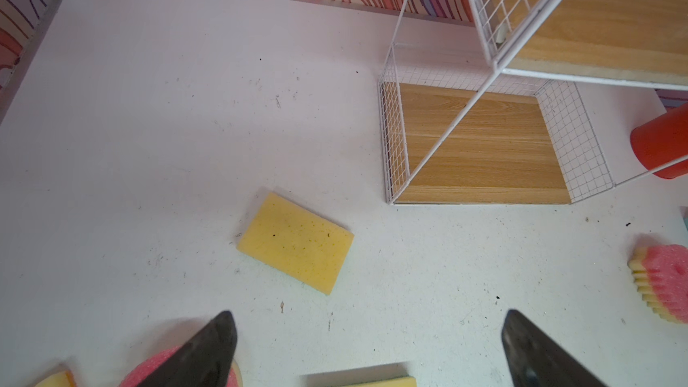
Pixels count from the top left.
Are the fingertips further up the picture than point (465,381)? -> Yes
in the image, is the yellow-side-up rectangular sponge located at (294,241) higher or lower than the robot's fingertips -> Higher
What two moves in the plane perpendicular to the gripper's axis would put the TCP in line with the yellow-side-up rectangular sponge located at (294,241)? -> Left: 8.3 cm; down: 11.7 cm
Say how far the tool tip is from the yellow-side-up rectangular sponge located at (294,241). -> About 23.2 cm
